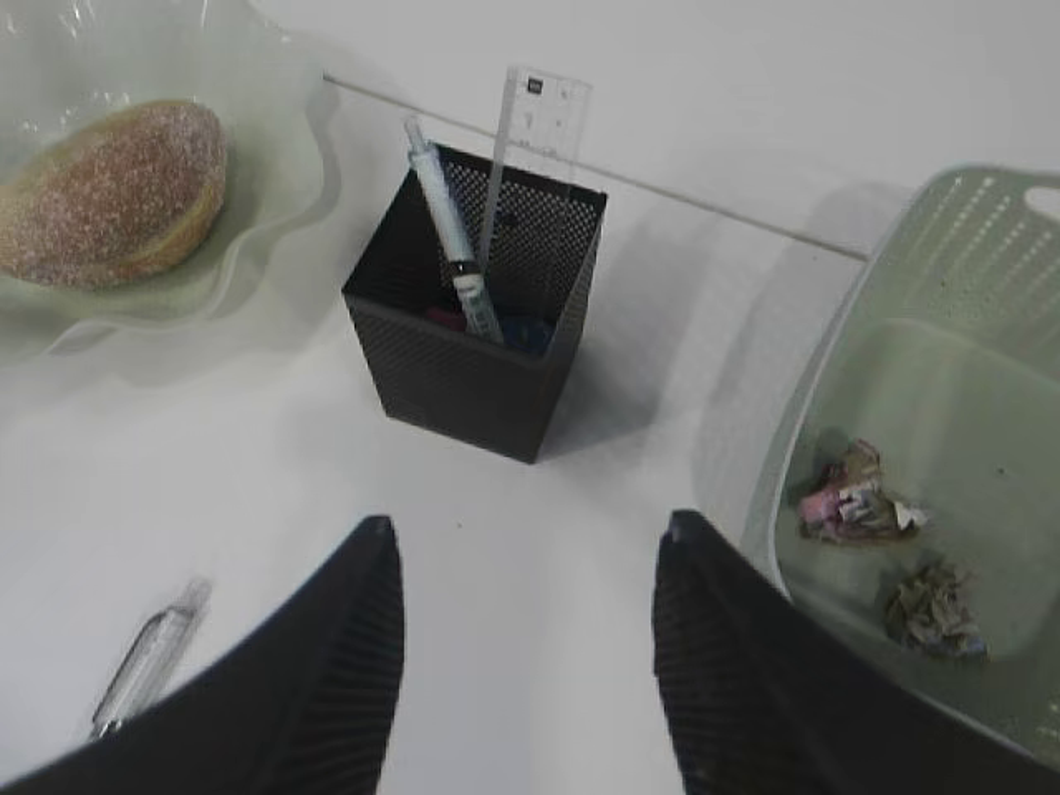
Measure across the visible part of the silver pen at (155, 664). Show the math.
Actual span ≈ 1.8 cm
Edges: (130, 650), (172, 673)
Span in the image = √((172 - 130)² + (673 - 650)²) = 48 px
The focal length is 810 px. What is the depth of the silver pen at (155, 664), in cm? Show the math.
Depth = focal length × actual span / span in the image = 810 × 1.8 / 48 = 30.4 cm
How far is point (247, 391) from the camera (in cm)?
36.8
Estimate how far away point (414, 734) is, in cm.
30.8
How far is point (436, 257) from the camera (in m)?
0.353
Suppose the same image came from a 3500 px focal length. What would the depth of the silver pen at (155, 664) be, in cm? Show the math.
Depth = focal length × actual span / span in the image = 3500 × 1.8 / 48 = 131.2 cm
